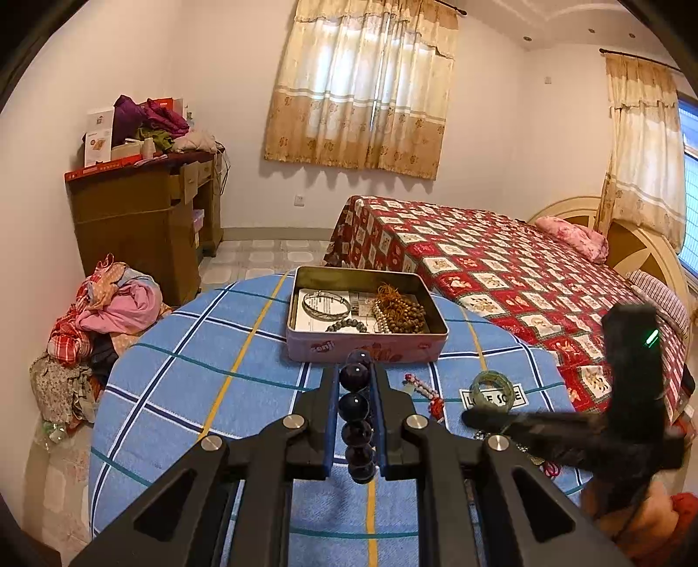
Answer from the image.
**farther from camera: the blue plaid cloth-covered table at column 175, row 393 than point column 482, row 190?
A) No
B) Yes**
A

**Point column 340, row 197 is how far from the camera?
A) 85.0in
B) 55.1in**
A

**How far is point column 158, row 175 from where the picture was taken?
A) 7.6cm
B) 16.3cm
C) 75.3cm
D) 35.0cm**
C

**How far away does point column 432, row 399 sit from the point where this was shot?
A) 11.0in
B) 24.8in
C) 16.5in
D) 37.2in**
A

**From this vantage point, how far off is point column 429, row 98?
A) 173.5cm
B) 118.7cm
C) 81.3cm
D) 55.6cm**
A

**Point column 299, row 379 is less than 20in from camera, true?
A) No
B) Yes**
B

